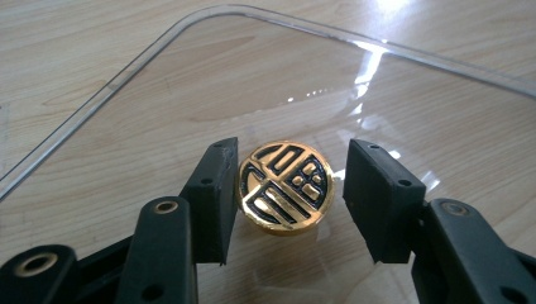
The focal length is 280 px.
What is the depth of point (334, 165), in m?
0.13
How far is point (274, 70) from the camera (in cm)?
16.7
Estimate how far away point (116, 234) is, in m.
0.12
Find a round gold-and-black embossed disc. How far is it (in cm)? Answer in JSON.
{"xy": [285, 175], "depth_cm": 8.3}
